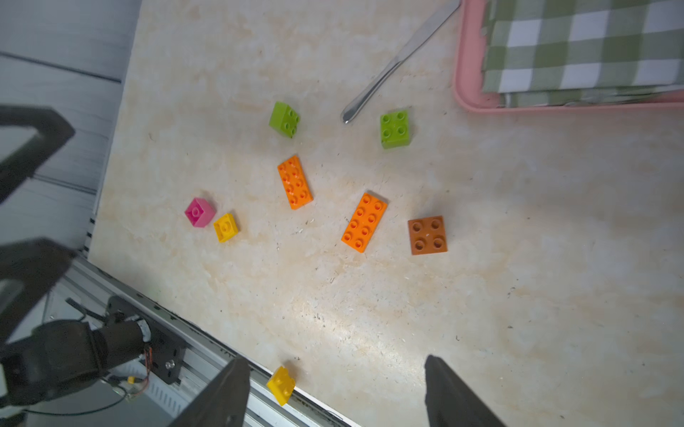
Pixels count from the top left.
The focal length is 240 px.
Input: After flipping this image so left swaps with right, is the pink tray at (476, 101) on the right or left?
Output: left
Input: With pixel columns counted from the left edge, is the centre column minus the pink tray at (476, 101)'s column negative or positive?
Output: negative
